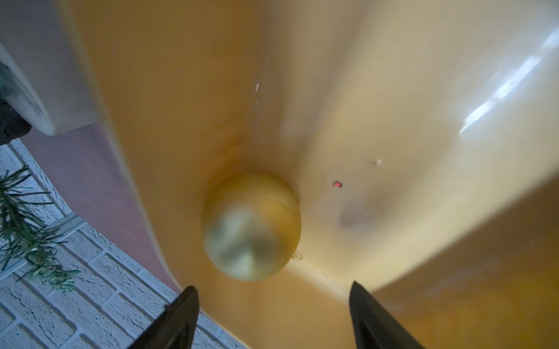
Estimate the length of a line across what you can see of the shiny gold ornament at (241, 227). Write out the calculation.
True size ≈ 5.6 cm
Edge pixels: (202, 232), (301, 220)
Size in the image = √((301 − 202)² + (232 − 220)²) = 100 px
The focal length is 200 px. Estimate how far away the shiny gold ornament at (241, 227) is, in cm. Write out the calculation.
Distance = focal length × true size ÷ size in the image = 200 × 5.6 ÷ 100 = 11.2 cm
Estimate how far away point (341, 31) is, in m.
0.07
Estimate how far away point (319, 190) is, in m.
0.12
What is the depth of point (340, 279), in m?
0.15
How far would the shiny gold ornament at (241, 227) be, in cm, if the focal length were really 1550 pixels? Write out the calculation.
Distance = focal length × true size ÷ size in the image = 1550 × 5.6 ÷ 100 = 86.8 cm
